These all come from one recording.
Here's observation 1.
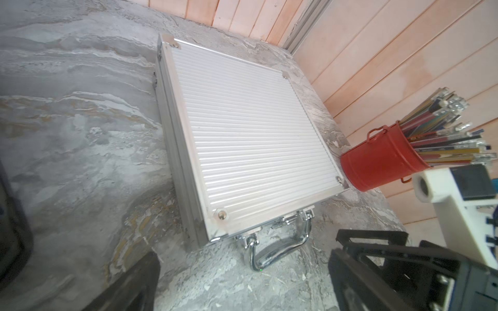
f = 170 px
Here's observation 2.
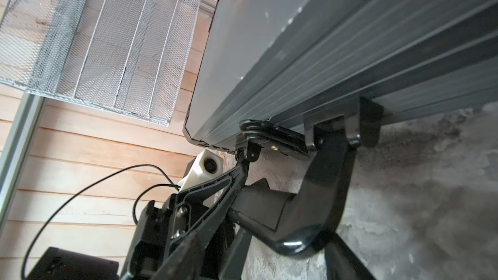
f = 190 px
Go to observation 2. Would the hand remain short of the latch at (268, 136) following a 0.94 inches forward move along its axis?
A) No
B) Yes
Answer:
B)
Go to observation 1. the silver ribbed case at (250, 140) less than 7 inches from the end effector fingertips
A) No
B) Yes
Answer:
B)
